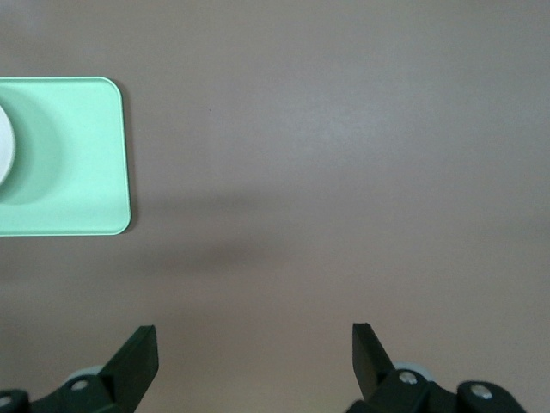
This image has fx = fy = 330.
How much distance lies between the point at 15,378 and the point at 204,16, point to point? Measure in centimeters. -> 74.7
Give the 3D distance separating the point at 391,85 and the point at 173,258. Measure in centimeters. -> 48.1
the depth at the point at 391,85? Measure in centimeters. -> 55.1
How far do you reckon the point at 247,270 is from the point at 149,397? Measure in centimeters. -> 32.2
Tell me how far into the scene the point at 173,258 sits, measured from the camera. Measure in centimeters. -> 59.8
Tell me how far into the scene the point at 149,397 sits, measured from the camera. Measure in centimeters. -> 64.0
